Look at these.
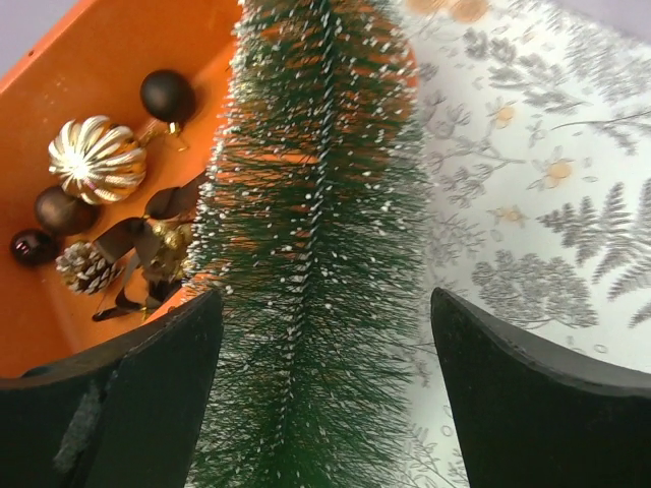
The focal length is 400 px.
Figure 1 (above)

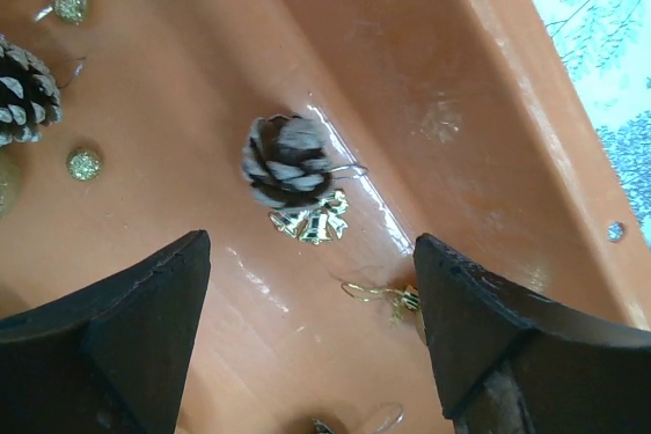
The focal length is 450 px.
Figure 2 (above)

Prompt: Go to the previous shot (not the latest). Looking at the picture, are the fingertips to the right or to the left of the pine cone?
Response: Right.

